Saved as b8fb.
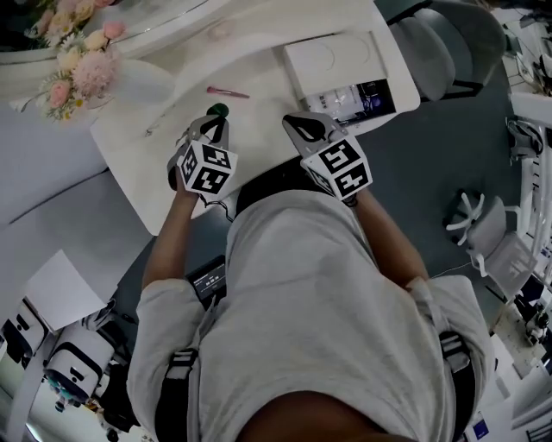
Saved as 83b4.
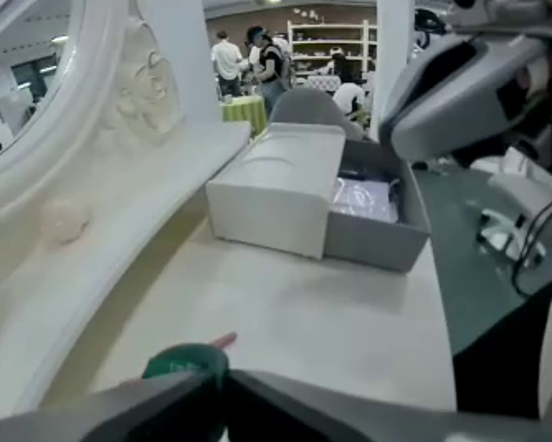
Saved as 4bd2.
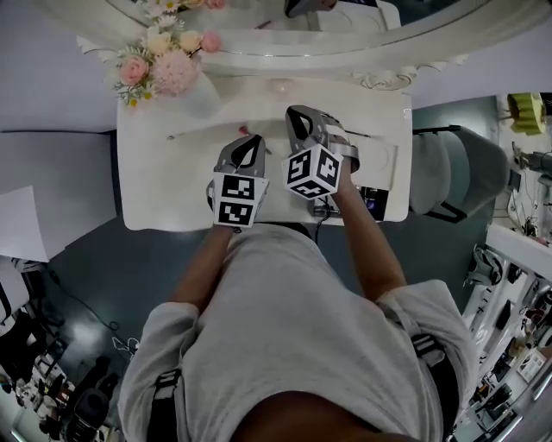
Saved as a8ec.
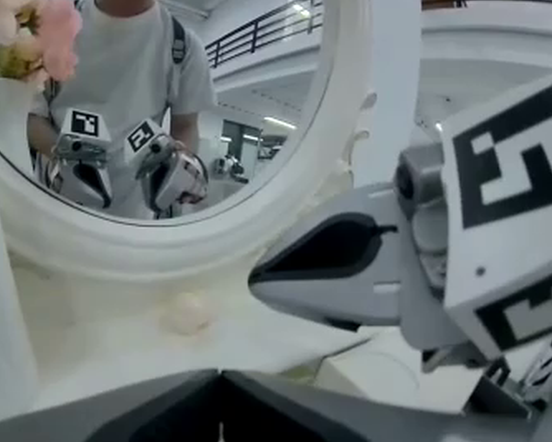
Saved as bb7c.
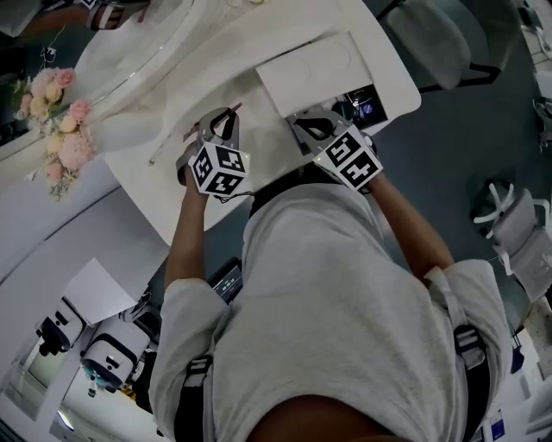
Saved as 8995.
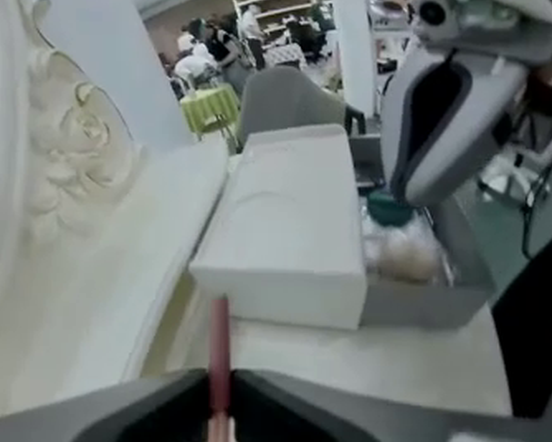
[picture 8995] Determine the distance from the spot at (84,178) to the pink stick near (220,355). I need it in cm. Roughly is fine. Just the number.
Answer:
25
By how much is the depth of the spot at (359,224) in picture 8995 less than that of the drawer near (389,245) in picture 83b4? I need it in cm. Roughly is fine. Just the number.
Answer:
4
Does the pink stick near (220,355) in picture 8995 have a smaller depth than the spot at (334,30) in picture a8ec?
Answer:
yes
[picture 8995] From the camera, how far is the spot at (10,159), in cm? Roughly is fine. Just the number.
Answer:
13
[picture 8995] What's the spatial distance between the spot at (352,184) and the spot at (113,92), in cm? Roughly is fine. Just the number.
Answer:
38
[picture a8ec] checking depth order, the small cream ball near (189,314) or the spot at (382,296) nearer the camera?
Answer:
spot at (382,296)
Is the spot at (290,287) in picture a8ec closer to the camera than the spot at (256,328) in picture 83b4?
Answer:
yes
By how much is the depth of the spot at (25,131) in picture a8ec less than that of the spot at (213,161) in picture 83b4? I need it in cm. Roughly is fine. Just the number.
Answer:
14
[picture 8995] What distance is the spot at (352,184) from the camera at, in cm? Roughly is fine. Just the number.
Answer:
26
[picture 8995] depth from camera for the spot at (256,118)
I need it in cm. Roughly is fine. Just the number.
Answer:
107
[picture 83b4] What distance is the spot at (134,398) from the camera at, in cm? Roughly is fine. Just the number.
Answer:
6
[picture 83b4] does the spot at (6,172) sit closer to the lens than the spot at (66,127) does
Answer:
yes
